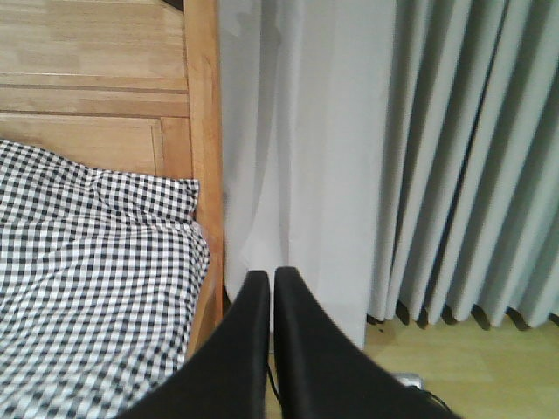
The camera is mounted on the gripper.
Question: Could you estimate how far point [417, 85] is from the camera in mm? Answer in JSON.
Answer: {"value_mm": 1135}

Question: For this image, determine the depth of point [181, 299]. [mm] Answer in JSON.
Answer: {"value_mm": 763}

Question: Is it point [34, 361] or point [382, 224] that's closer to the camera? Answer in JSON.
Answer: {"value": "point [34, 361]"}

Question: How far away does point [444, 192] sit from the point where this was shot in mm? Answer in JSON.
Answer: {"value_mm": 1223}

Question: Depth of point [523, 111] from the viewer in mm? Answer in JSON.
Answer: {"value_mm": 1126}

